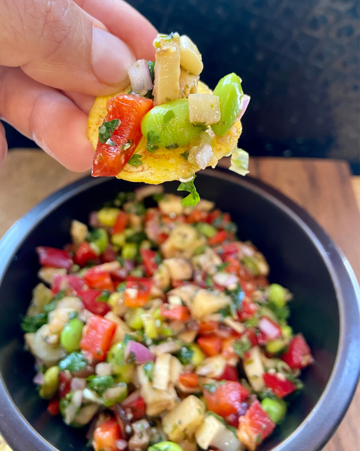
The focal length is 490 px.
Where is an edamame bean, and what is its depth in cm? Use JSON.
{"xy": [228, 102], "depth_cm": 12.9}
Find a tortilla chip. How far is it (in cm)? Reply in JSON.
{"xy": [161, 156], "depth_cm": 13.9}
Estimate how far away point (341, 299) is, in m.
0.165
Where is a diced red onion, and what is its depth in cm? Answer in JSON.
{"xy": [140, 77], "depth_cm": 14.3}
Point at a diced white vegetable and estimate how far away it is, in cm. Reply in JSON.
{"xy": [167, 70], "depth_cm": 13.1}
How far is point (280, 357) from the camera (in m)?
0.189
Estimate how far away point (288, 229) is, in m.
0.195
